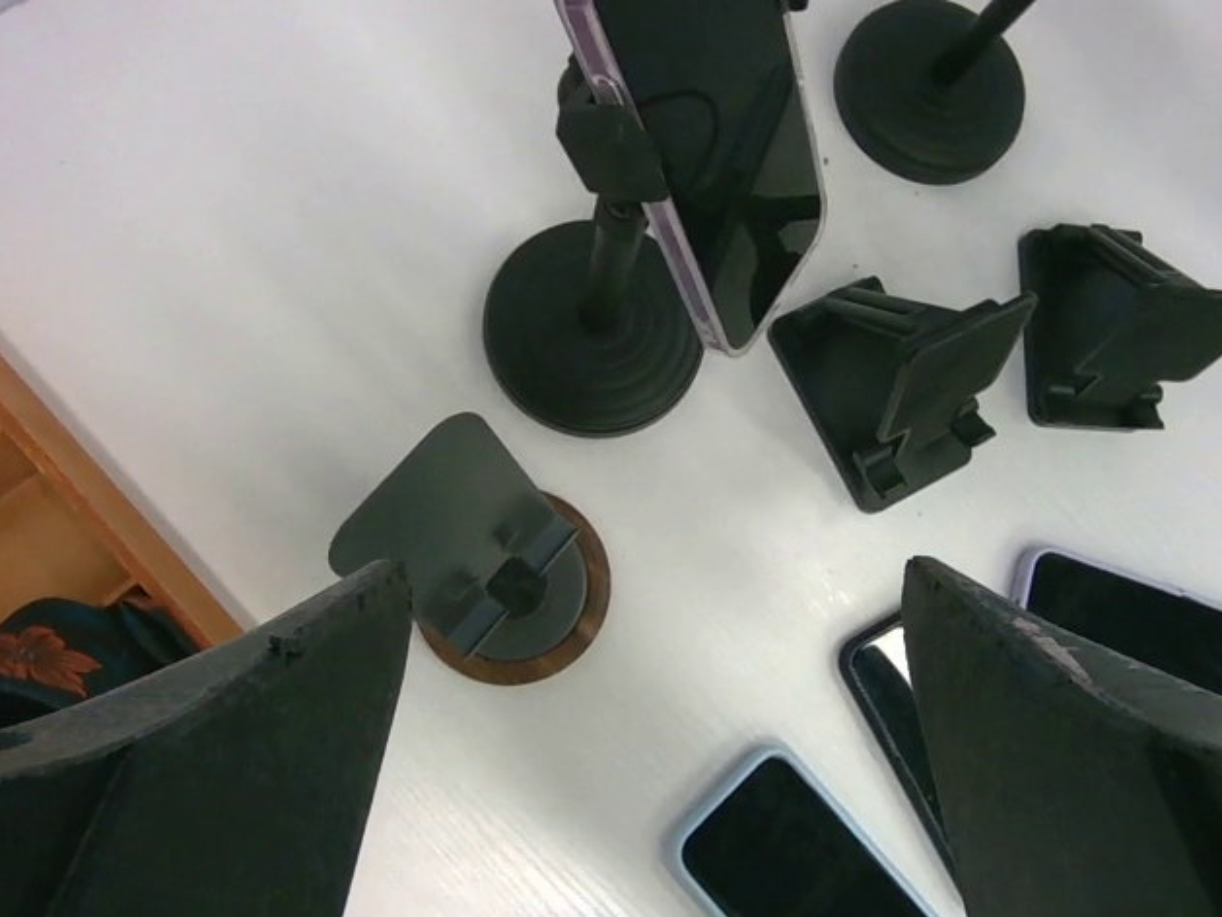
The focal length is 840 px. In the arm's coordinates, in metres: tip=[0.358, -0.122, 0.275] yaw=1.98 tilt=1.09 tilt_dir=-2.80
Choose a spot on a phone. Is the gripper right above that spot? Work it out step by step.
Phone: at (719, 156)
Spot straight below the gripper: (594, 618)
Offset right in the picture ≈ 0.027 m
Offset up in the picture ≈ 0.126 m
Picture right, in the arm's axes = (cos(yaw), sin(yaw)) = (cos(1.98), sin(1.98)) = (-0.398, 0.917)
Picture up, in the arm's axes = (-sin(yaw), cos(yaw)) = (-0.917, -0.398)
Move = offset right · picture right + offset up · picture up = 0.027 · (-0.398, 0.917) + 0.126 · (-0.917, -0.398) = (-0.126, -0.025) m
New position = tip + move = (0.358, -0.122) + (-0.126, -0.025) = (0.232, -0.147) m
Distance to move = √((-0.126)² + (-0.025)²) = 0.128 m
Lined up (within 0.02 m)? 0.128 ≥ 0.02, so no
